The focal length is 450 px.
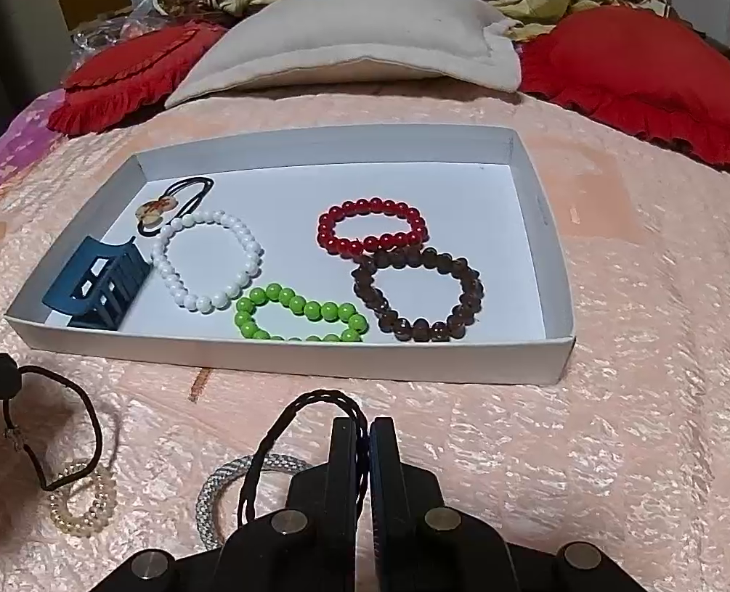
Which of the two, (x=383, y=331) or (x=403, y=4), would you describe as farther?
(x=403, y=4)

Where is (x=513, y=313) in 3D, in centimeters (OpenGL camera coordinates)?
(7.9, -0.9, -22.9)

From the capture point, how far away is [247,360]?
0.692ft

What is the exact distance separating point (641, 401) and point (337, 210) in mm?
216

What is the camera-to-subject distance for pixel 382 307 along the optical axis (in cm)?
23.1

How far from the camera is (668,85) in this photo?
34.7 centimetres

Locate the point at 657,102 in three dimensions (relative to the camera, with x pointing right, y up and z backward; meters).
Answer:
(0.300, 0.202, -0.358)

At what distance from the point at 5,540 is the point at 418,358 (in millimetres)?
238

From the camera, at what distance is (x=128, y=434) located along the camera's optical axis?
0.198 meters

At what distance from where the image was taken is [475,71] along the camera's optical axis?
39.1cm

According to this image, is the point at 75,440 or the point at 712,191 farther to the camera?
the point at 712,191

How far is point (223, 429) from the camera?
0.197 meters

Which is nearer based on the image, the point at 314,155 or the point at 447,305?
the point at 447,305

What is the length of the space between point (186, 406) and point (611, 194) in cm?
32.0

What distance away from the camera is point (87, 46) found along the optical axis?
770mm

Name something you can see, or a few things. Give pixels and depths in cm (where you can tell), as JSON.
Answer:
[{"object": "cream pillow", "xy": [354, 43], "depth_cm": 42.5}, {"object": "white tray", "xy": [553, 269], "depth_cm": 22.1}, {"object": "gold spiral hair tie", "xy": [81, 501]}, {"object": "thin black hair tie", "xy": [86, 435]}, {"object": "silver mesh bracelet", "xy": [220, 484]}]

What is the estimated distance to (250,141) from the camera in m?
0.353

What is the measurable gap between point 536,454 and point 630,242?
6.68 inches
